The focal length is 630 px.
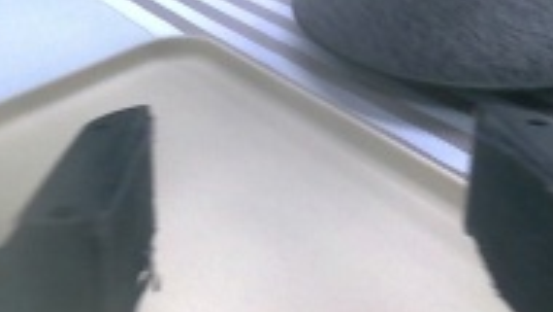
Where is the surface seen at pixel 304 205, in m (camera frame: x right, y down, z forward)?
(0.011, 0.019, 0.251)

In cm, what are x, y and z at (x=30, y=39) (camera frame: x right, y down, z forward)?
(-15.9, -7.6, 40.0)

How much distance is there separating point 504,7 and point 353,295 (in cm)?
21.9

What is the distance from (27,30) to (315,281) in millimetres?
290

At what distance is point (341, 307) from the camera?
0.21 metres

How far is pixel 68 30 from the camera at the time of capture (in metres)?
0.41

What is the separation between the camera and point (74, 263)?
0.08 meters

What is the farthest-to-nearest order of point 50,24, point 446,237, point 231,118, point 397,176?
point 50,24 → point 231,118 → point 397,176 → point 446,237

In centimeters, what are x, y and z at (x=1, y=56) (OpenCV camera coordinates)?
(-17.1, -6.2, 38.4)

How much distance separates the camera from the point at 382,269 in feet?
0.73

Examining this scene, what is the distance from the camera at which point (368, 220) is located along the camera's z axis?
9.48 inches

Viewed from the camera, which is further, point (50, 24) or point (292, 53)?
point (50, 24)

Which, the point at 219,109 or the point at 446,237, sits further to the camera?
the point at 219,109

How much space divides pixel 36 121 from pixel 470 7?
247 millimetres

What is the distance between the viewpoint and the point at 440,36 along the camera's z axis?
1.107 feet

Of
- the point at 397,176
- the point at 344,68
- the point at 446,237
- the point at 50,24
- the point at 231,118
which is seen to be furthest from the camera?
the point at 50,24

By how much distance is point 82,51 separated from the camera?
0.38 metres

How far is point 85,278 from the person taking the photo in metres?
0.08

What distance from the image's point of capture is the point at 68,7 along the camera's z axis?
0.43 metres

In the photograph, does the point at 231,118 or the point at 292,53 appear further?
the point at 292,53

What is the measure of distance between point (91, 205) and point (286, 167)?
0.19 metres

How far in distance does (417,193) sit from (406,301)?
5.1 cm

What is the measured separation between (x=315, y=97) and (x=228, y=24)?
4.79 inches
